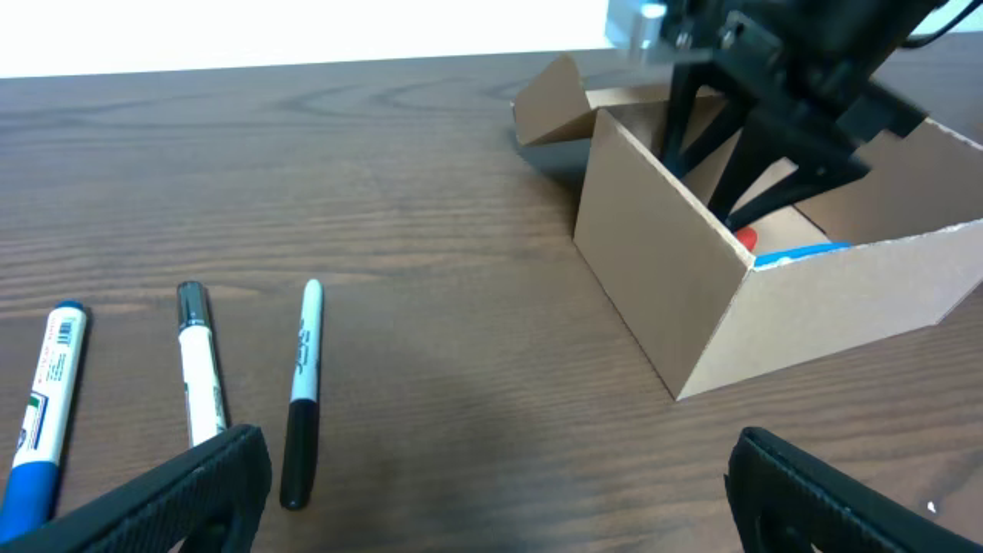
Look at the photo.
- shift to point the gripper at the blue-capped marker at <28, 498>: Left 190 mm, then down 98 mm
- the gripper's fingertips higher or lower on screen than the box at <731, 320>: Lower
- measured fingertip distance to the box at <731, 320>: 163 mm
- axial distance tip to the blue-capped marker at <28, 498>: 71 mm
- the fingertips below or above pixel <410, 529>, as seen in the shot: Above
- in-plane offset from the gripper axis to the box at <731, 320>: Right 105 mm, then down 41 mm
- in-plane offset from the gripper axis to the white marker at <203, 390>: Left 140 mm, then down 82 mm
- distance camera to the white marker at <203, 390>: 238 mm
